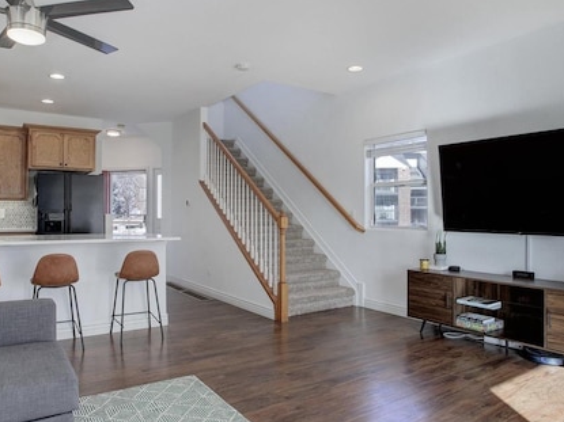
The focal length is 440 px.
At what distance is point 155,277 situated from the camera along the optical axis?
4.57m

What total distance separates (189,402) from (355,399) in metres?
1.06

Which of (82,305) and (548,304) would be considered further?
(82,305)

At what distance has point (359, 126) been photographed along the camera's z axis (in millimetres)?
5505

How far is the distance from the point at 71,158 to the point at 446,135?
5023 mm

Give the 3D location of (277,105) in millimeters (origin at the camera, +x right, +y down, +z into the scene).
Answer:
(-72, -1675, 6923)

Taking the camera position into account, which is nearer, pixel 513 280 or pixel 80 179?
pixel 513 280

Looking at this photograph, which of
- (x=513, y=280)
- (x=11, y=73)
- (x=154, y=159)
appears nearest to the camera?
(x=513, y=280)

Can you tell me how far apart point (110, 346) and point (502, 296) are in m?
3.48

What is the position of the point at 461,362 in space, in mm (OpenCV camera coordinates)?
(1419, 1209, 3493)

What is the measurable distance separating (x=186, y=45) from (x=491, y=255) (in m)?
3.43

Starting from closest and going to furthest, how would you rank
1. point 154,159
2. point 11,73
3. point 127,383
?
point 127,383 < point 11,73 < point 154,159

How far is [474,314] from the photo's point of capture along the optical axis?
392cm

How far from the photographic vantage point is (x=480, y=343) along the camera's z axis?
4.00m

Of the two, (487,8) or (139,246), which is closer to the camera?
(487,8)

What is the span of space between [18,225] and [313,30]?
16.6ft

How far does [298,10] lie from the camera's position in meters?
3.24

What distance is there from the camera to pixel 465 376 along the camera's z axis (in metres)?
3.21

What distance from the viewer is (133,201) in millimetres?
9308

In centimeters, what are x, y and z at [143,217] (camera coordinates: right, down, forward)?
(-294, 15, 914)

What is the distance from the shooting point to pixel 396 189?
5195mm

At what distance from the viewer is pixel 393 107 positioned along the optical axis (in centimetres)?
508

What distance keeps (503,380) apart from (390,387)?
0.85m
